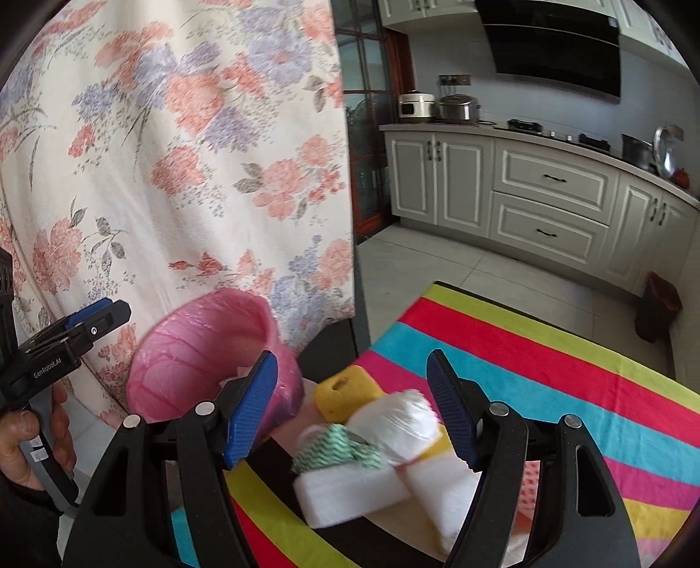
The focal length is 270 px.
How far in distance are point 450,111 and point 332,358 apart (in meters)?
1.66

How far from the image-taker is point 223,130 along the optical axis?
33.8 cm

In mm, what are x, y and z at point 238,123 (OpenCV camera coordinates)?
(-180, -264, 344)

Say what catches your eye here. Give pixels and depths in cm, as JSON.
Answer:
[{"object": "green-and-white zigzag cloth", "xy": [337, 450], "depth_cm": 20.6}, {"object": "pink-lined bin", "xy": [206, 354], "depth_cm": 42.5}, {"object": "hanging floral cloth", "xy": [175, 153], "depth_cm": 27.6}, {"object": "wrinkled white plastic bag", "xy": [398, 422], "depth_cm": 21.5}]

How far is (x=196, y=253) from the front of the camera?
36.4cm

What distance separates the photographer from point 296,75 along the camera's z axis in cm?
36.8

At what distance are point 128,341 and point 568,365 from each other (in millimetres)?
642

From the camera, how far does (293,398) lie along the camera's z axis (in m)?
0.30

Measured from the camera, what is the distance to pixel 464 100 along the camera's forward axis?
1327 millimetres

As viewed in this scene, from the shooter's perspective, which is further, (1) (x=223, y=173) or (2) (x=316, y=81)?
(2) (x=316, y=81)

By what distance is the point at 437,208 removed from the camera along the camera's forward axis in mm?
1698

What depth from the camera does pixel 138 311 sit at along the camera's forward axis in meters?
0.34

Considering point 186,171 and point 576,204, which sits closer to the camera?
point 186,171

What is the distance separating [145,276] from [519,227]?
169.2 cm

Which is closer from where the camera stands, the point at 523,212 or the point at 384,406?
the point at 384,406

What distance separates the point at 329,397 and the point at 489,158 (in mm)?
1524

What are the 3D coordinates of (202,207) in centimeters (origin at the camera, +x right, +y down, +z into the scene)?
(-21.3, -11.7, 33.4)

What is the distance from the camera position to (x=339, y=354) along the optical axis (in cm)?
79.7
